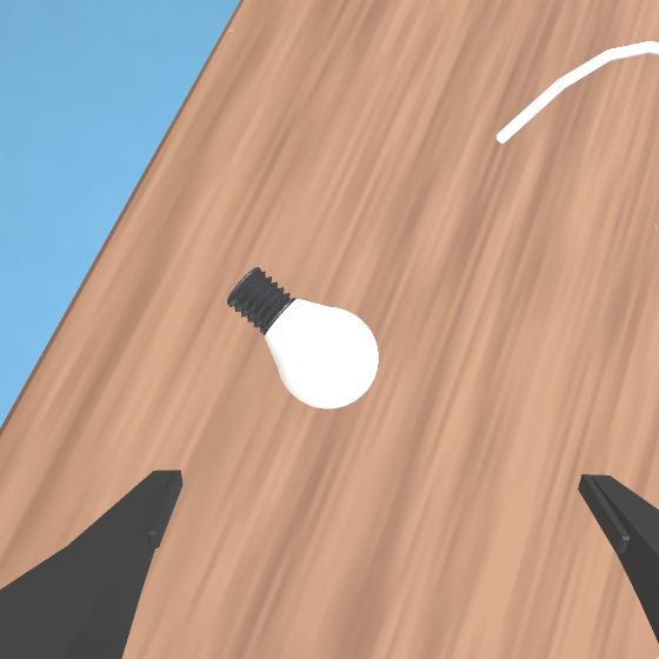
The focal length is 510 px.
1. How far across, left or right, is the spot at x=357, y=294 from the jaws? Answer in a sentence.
Centering the tool tip on the spot at x=357, y=294 calls for a sideways translation of 0.3 cm to the left.
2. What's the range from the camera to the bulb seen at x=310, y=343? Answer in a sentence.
From where the picture was taken, the bulb seen at x=310, y=343 is about 12.7 cm away.
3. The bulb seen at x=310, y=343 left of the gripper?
Yes
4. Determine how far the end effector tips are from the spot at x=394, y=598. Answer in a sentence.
The gap from the gripper tips to the spot at x=394, y=598 is around 5.7 cm.
